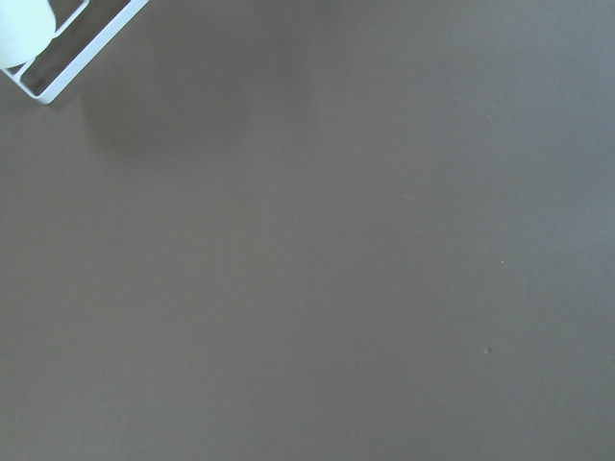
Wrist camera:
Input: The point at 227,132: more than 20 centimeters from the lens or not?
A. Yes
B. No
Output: A.
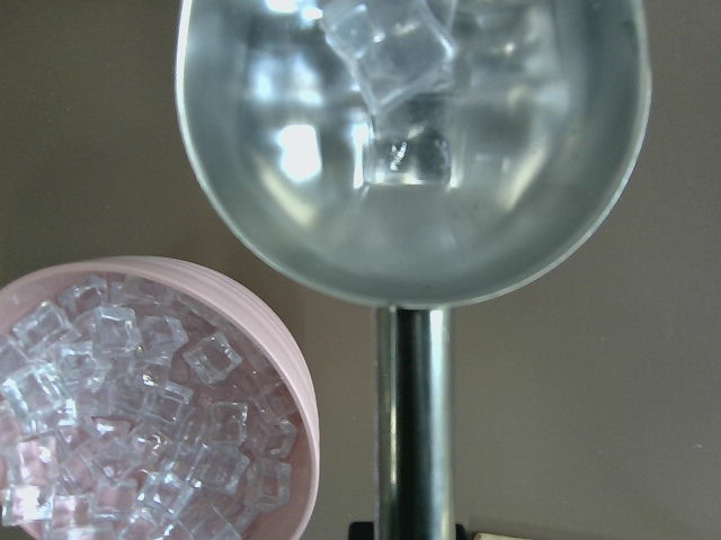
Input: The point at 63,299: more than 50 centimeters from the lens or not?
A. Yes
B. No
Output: B.
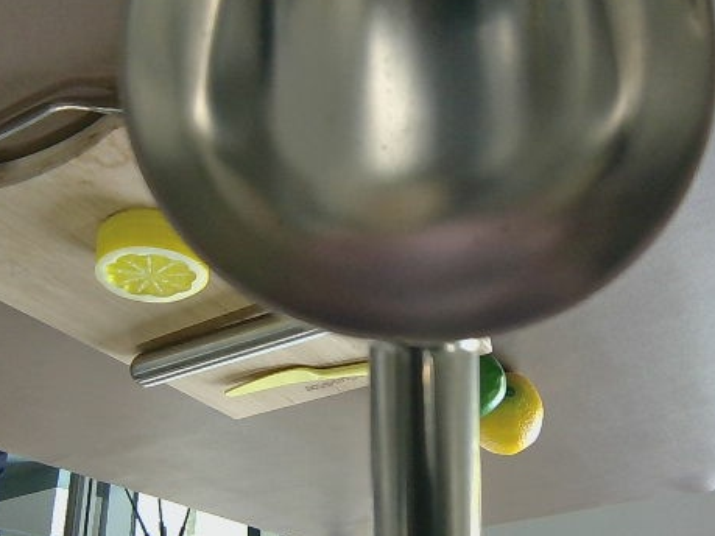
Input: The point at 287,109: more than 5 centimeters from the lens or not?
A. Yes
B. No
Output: A.
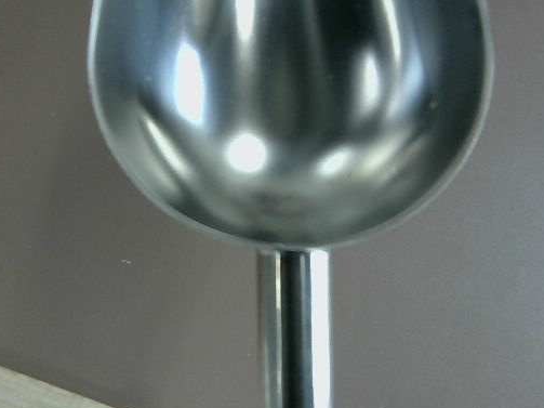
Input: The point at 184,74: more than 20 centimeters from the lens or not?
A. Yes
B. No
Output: B.
